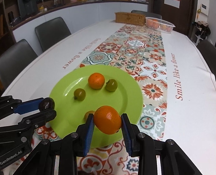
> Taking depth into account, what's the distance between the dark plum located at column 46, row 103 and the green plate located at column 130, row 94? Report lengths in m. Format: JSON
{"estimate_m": 0.169}
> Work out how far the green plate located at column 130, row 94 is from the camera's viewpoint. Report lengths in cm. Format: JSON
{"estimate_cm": 21.9}
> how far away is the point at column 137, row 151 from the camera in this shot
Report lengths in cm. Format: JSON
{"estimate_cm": 6.5}
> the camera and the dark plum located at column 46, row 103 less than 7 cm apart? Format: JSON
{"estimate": false}
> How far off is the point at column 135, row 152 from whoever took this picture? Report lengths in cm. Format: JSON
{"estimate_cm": 6.5}
